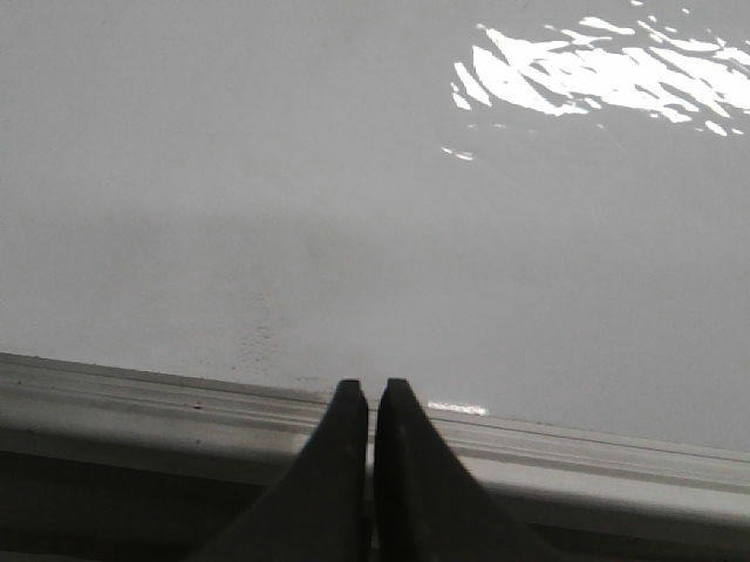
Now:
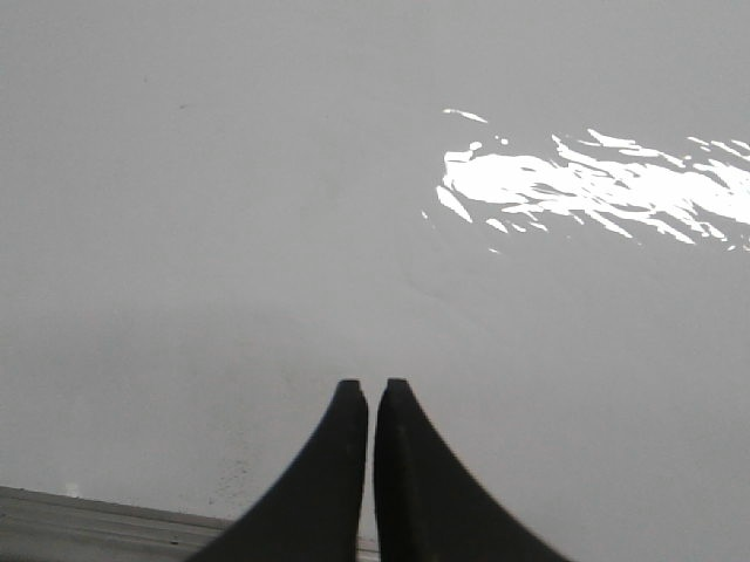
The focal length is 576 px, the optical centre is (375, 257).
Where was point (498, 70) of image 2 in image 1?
out of view
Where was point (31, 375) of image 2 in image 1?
[36, 241]
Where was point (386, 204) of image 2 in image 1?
[412, 47]
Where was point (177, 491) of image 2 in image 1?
[198, 357]
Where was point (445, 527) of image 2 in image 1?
on the gripper
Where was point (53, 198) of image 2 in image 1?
[40, 50]
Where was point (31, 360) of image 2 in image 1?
[34, 226]
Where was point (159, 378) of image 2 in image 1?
[172, 244]
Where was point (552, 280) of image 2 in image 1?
[604, 130]
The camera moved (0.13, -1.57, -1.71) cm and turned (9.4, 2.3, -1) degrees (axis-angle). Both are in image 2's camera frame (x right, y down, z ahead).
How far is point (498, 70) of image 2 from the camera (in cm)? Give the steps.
Same point in image 1: out of view, so can't triangulate
Depth ≈ 22.3 cm
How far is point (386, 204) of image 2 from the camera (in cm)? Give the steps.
Same point in image 1: (412, 47)
Lens distortion: small
Corrected for the turn = (412, 47) rotated by (-9.4, -2.3, 1) degrees = (390, 150)
Shift in y = 150 − 204 = -54 px
Pixels from centre = 150 − 257 = -107 px
Depth = (focal length × move down − pixels from centre × move ahead) / shift = (576 × (-1.57) − (-107) × (-1.71)) / (-54) = (-904.32 − 182.97) / (-54) = -1087.29 / (-54) = 20.1 cm
